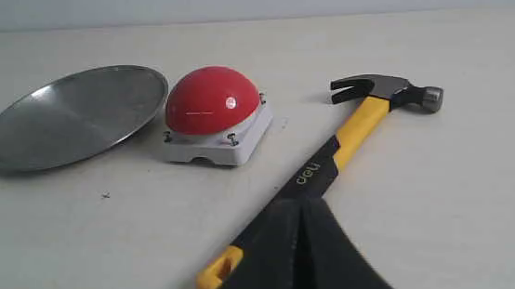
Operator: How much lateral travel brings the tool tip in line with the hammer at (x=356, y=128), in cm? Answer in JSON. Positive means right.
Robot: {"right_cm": 5.9}
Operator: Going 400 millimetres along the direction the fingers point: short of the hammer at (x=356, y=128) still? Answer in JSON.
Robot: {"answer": false}
